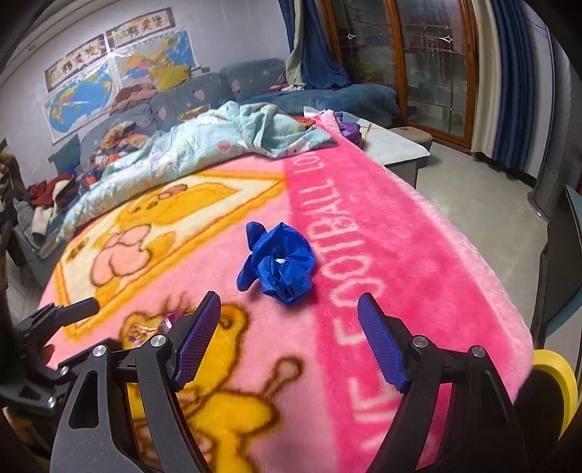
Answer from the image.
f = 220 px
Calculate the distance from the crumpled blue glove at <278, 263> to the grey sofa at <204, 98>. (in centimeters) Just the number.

261.4

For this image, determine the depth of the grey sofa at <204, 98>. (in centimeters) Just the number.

201.7

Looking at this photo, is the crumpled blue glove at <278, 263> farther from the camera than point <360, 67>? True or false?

False

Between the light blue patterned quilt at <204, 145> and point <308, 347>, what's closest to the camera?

point <308, 347>

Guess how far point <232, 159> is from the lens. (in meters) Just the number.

0.468

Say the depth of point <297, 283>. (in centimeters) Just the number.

17.6

